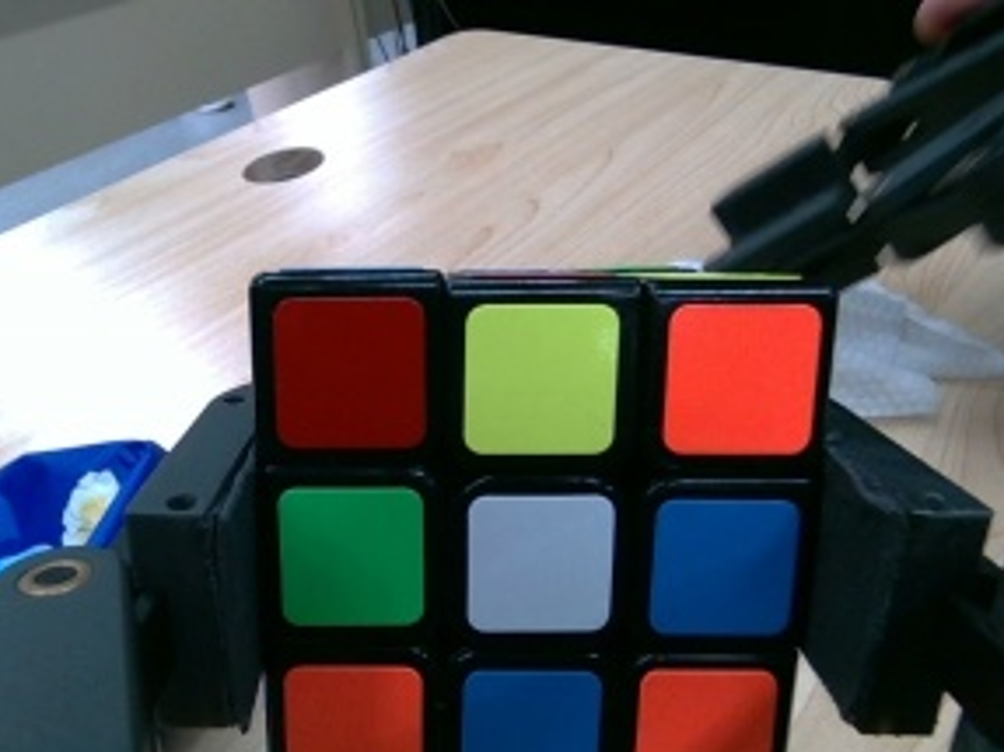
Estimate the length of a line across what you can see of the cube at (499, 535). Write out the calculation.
True span ≈ 5.9 cm
Edges: (260, 535), (809, 535)
Span in the image = 809 - 260 = 549 px
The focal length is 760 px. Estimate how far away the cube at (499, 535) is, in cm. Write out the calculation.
Distance from the camera = focal length × true span / span in the image = 760 × 5.9 / 549 = 8.2 cm
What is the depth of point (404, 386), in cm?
8.0
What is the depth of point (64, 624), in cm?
6.3
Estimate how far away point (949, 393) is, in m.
0.24
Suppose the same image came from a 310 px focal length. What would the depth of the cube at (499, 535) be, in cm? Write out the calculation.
Distance from the camera = focal length × true span / span in the image = 310 × 5.9 / 549 = 3.3 cm
